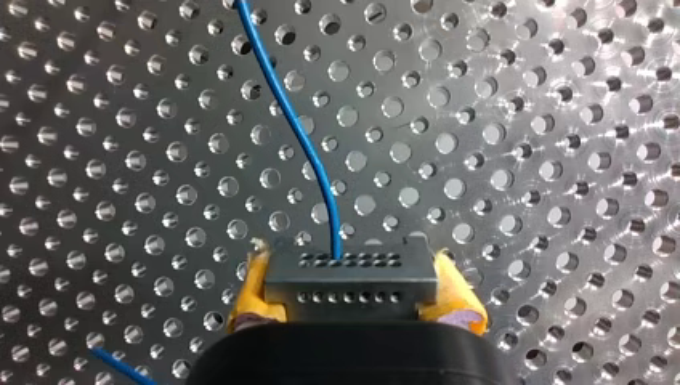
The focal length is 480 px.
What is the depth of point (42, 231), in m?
0.231
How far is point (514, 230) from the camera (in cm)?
21.1
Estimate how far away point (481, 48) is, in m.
0.206
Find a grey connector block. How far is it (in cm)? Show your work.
Location: (369, 286)
Edge pixels: (265, 281), (435, 279)
Apparent size = √((435 − 265)² + (281 − 279)²) = 170 px
Physical size ≈ 3.9 cm
Depth = focal length × physical size / apparent size = 480 × 3.9 / 170 = 11.0 cm
